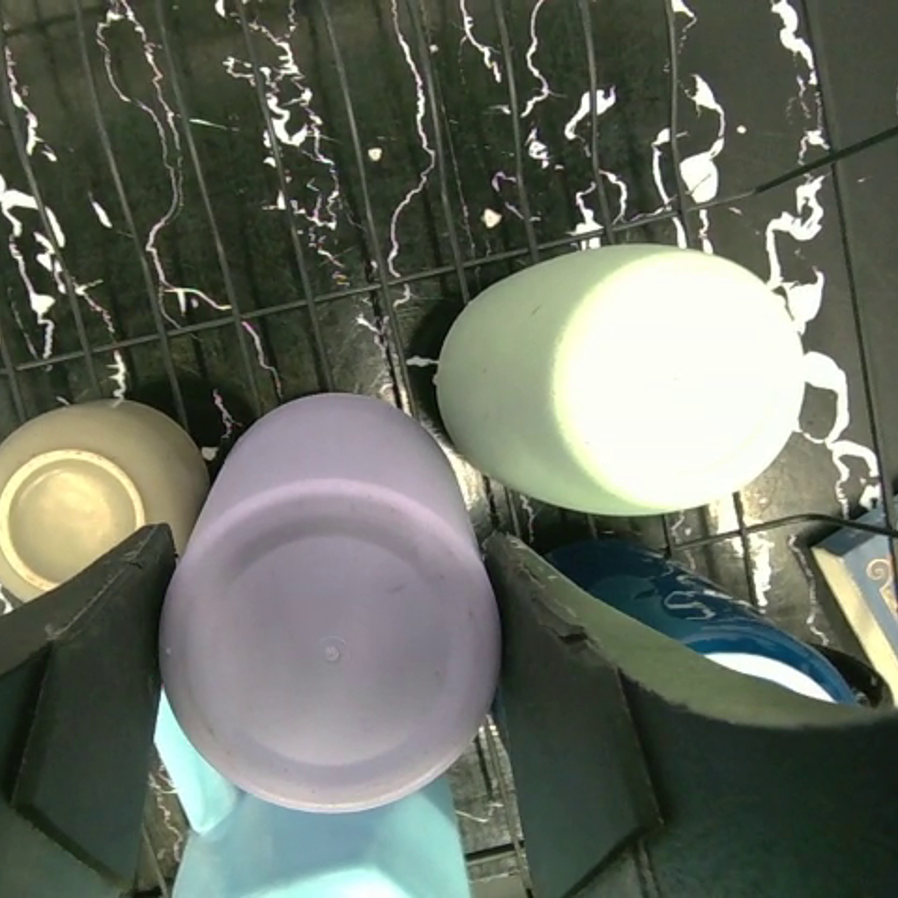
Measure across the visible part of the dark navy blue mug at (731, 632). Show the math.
Real size ~ 10.1 cm
Edge pixels: (570, 544), (858, 701)
Size in the image = sqrt((858 - 570)**2 + (701 - 544)**2) = 328 px
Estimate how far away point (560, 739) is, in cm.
10.2
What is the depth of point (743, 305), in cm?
14.4
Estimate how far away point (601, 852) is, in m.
0.085
